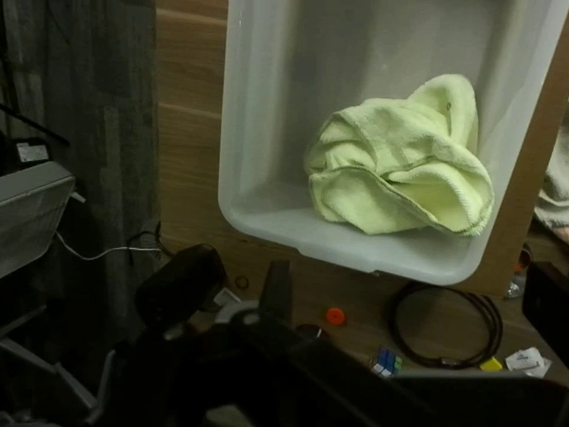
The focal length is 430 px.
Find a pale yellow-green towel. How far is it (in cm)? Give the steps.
Location: (398, 174)
Endpoints: (309, 184), (472, 152)
Span in pixels = √((472 - 309)² + (184 - 152)²) = 166 px
Actual span ≈ 16.0 cm
Distance = focal length × actual span / span in pixels = 430 × 16.0 / 166 = 41.4 cm
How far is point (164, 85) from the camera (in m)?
0.82
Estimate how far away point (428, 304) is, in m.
0.84
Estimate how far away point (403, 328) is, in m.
0.87
